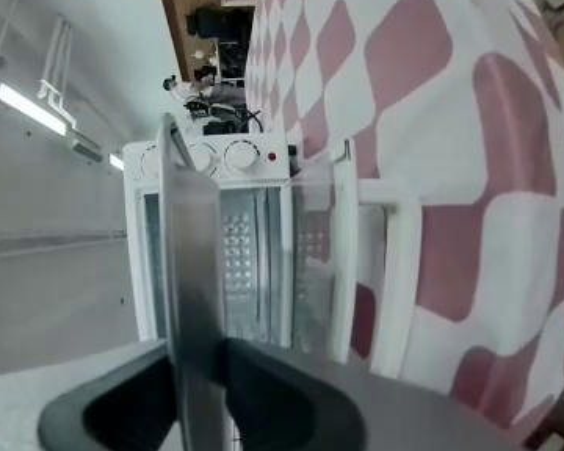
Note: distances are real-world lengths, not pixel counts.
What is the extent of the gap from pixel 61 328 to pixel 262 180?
173.13 inches

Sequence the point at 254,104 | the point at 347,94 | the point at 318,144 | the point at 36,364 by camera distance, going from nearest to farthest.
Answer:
the point at 347,94 → the point at 318,144 → the point at 254,104 → the point at 36,364

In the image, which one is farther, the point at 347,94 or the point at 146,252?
the point at 146,252

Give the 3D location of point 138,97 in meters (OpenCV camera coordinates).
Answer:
(-2.814, -2.753, 3.971)

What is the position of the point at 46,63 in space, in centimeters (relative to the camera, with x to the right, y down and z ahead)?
(-256.3, -201.4, 154.3)

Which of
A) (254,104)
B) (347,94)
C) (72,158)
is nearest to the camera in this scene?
(347,94)

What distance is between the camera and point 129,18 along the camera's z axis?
215.2cm

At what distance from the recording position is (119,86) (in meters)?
3.429

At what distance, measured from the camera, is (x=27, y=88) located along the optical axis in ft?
5.333

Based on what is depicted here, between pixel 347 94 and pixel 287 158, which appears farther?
pixel 287 158

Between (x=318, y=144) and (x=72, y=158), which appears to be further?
(x=72, y=158)

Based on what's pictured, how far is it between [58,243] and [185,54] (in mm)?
3804

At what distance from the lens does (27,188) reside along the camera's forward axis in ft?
6.371

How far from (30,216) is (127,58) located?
9.755 ft

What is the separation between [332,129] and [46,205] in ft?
13.191

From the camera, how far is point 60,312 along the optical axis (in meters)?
2.564

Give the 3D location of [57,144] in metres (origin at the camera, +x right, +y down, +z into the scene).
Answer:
(-3.436, -1.368, 2.538)

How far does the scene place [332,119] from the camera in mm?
266

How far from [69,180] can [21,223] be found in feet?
4.609

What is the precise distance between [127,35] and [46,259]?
11.994 ft

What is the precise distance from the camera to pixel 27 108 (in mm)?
1399

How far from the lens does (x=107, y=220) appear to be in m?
4.373

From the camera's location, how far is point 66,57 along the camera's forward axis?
1843 millimetres
